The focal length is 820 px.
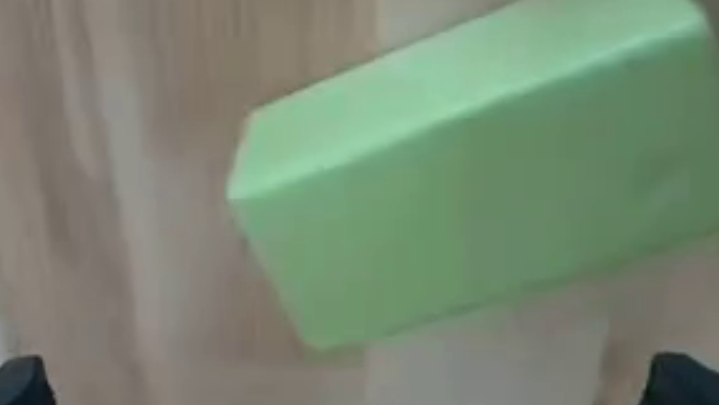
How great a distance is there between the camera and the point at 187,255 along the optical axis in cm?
15.0

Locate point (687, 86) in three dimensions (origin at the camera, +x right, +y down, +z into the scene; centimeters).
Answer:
(3.8, -1.3, 10.0)

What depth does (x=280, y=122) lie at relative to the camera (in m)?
0.124

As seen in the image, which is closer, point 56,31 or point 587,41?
point 587,41

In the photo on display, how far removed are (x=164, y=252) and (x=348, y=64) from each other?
50 millimetres

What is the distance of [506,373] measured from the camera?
16.5cm

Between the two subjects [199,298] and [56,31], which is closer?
[56,31]

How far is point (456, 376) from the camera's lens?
0.166m

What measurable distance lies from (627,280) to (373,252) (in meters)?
0.065

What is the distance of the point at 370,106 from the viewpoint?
11.3 centimetres

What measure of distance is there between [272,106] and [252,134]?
10mm

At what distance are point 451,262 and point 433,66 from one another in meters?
0.028

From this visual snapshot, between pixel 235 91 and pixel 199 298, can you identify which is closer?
pixel 235 91

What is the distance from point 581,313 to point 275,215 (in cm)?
7.6

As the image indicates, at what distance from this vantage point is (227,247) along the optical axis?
149 mm

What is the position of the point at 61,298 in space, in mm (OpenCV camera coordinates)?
(-59, 19, 154)

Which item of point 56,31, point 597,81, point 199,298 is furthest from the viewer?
point 199,298

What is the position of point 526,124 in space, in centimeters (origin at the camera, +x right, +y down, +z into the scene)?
(2.0, -0.9, 10.1)

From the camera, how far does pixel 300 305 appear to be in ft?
0.377

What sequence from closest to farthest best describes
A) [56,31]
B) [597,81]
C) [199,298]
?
[597,81], [56,31], [199,298]

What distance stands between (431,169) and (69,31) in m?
0.064

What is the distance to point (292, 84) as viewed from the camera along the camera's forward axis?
133mm

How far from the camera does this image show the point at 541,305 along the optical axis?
157mm
